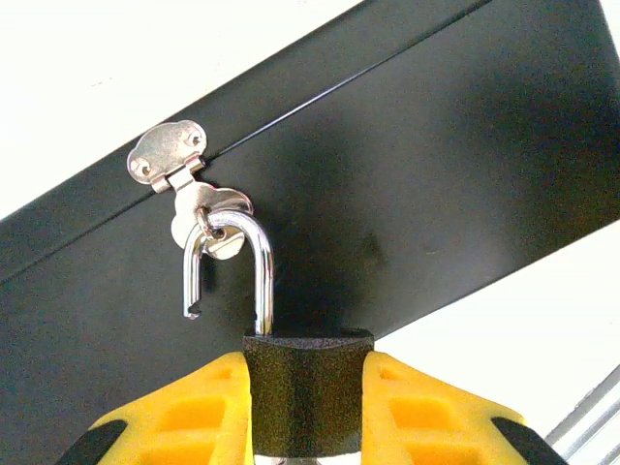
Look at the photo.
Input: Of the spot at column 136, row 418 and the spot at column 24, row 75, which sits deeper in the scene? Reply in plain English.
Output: That would be the spot at column 24, row 75.
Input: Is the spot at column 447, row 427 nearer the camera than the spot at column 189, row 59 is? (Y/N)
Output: Y
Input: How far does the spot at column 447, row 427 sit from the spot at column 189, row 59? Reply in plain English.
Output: approx 0.275 meters
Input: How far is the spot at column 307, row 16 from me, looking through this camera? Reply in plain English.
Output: I'd estimate 0.258 meters.
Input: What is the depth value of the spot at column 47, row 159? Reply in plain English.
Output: Maybe 0.280 meters.
